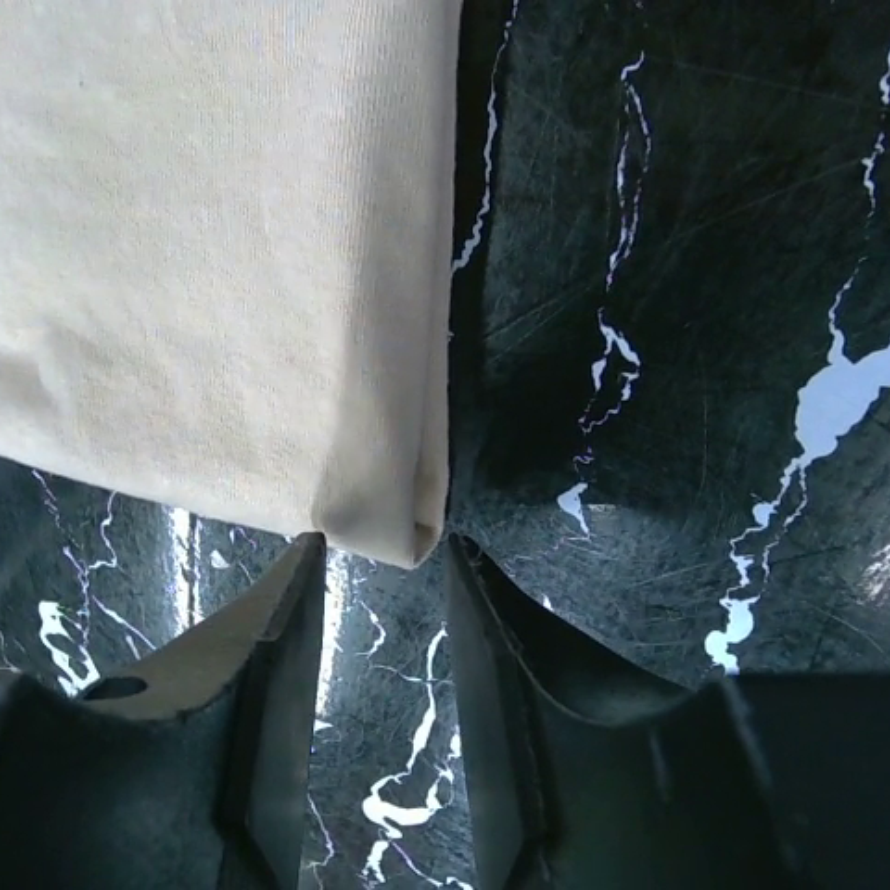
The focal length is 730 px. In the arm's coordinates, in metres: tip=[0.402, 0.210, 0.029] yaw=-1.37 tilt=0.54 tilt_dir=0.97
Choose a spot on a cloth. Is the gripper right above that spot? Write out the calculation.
Cloth: pixel (138, 232)
Where the gripper would land: (382, 547)
Error right in the image: about -0.052 m
Error up in the image: about 0.060 m
Image right, in the arm's axes = (cos(yaw), sin(yaw)) = (cos(-1.37), sin(-1.37)) = (0.199, -0.980)
Image up, in the arm's axes = (-sin(yaw), cos(yaw)) = (0.980, 0.199)
Move = error right * image right + error up * image up = -0.052 * (0.199, -0.980) + 0.060 * (0.980, 0.199) = (0.048, 0.063) m
Goal = tip + move = (0.402, 0.210) + (0.048, 0.063) = (0.450, 0.273) m
Distance to move = sqrt(0.048^2 + 0.063^2) = 0.079 m
Lined up (within 0.02 m)? 0.079 >= 0.02, so no
